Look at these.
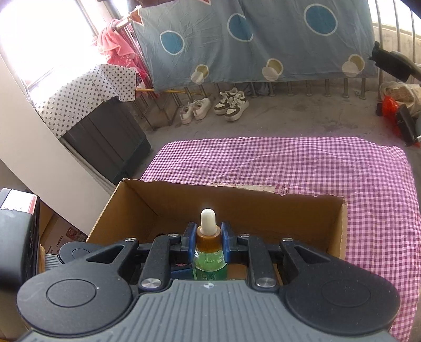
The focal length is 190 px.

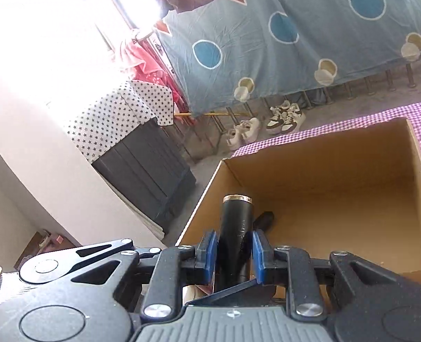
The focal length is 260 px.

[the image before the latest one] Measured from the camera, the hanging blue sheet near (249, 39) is 98.4 centimetres away.
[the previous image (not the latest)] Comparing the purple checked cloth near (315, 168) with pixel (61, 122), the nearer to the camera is the purple checked cloth near (315, 168).
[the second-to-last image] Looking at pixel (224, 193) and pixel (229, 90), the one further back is pixel (229, 90).
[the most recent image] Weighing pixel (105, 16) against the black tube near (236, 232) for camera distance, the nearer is the black tube near (236, 232).
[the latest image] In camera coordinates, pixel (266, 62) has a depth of 143.5 centimetres.
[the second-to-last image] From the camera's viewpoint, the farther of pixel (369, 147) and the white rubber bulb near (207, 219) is pixel (369, 147).
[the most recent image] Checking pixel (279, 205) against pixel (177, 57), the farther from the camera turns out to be pixel (177, 57).
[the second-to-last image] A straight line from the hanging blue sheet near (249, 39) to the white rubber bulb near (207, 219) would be 127.1 centimetres long.
